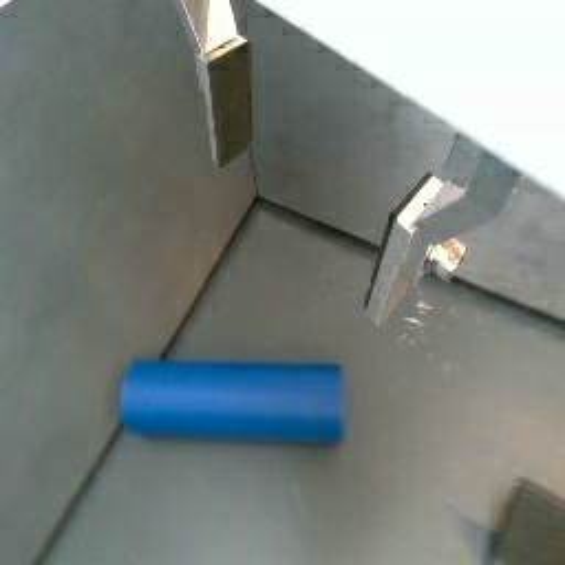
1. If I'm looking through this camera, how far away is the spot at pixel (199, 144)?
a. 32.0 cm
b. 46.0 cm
a
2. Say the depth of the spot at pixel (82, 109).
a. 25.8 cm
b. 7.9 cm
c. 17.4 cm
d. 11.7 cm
a
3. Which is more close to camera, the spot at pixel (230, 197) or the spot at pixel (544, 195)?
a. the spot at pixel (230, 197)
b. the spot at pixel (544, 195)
b
